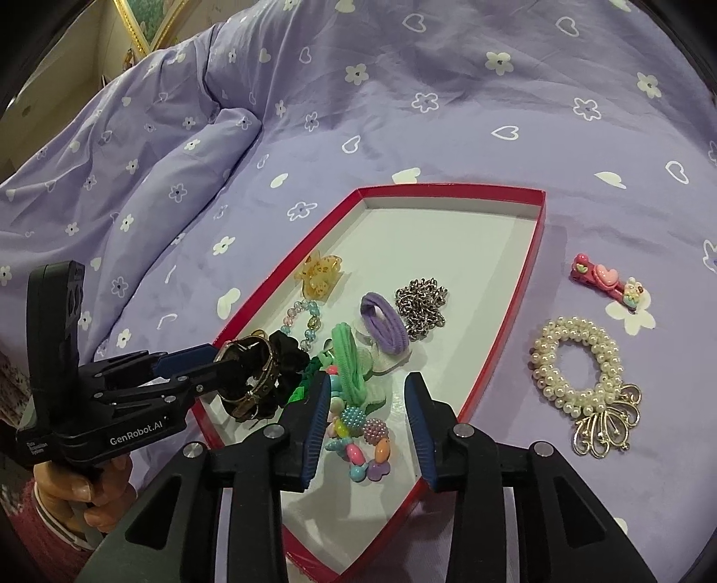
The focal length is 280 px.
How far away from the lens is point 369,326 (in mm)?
183

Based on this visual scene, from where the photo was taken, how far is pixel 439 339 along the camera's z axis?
0.552 feet

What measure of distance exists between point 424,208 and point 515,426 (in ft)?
0.726

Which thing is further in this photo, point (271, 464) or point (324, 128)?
point (324, 128)

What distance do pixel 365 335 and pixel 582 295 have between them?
15.7 cm

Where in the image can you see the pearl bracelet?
(577, 371)

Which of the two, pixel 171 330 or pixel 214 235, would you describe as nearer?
pixel 171 330

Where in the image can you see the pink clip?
(608, 280)

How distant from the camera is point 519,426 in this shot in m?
0.117

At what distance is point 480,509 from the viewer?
0.047m

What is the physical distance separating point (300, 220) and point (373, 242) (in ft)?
0.401

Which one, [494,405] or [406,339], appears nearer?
[494,405]

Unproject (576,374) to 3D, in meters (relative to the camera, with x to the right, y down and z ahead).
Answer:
(0.120, 0.037, 0.118)

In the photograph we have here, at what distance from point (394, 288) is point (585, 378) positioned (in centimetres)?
15.2

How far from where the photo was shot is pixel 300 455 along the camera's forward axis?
0.237ft

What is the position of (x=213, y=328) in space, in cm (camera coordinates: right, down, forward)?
(-16.7, 2.3, 27.1)

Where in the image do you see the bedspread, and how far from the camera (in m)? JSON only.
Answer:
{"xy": [449, 89], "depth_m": 0.305}

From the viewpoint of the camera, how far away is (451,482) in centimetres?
6.4

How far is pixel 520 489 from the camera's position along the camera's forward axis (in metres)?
0.061

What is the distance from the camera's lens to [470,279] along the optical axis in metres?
0.188
